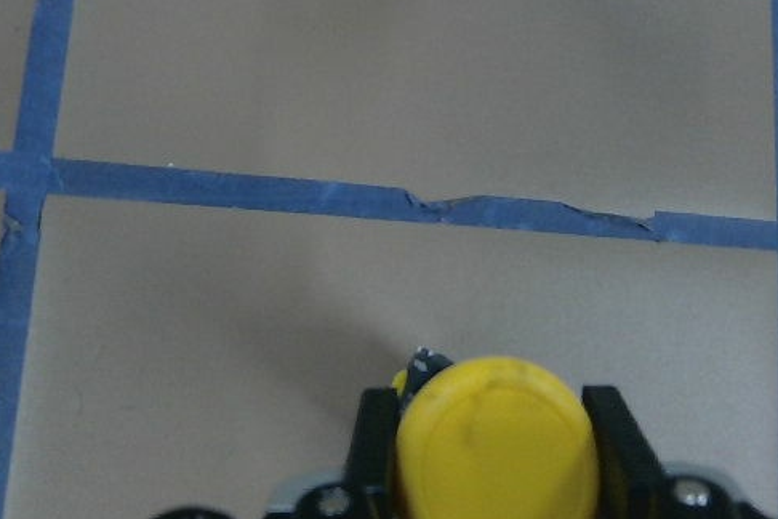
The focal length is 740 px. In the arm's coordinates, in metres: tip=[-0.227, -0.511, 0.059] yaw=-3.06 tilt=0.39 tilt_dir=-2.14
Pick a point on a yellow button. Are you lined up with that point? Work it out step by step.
Yellow button: at (493, 460)
Going straight down, the gripper lands at: (488, 433)
Gap right in the picture ≈ -0.005 m
Gap up in the picture ≈ -0.002 m
Picture right, in the arm's axes = (cos(yaw), sin(yaw)) = (cos(-3.06), sin(-3.06)) = (-0.997, -0.082)
Picture up, in the arm's axes = (-sin(yaw), cos(yaw)) = (0.082, -0.997)
Move = gap right × picture right + gap up × picture up = -0.005 × (-0.997, -0.082) + (-0.002) × (0.082, -0.997) = (0.005, 0.002) m
Goal = tip + move = (-0.227, -0.511) + (0.005, 0.002) = (-0.222, -0.509) m
Distance to move = √(0.005² + 0.002²) = 0.005 m
Lined up (within 0.02 m)? 0.005 < 0.02, so yes
